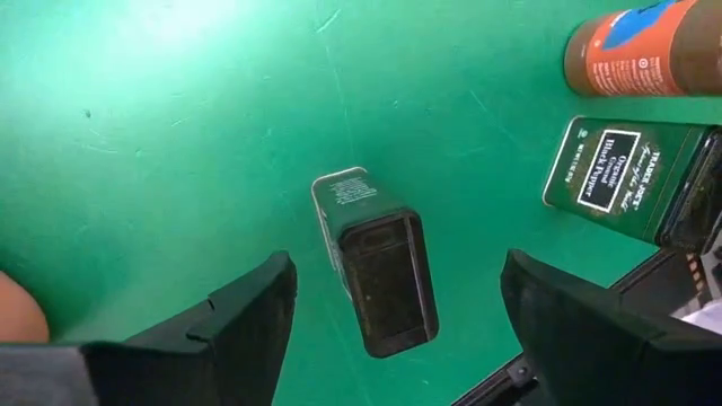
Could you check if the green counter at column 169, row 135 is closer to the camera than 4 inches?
nope
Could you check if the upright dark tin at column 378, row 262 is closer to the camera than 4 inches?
nope
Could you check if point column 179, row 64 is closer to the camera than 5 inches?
nope
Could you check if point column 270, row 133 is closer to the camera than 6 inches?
nope
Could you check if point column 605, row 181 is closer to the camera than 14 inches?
yep
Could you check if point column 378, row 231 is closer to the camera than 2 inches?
nope
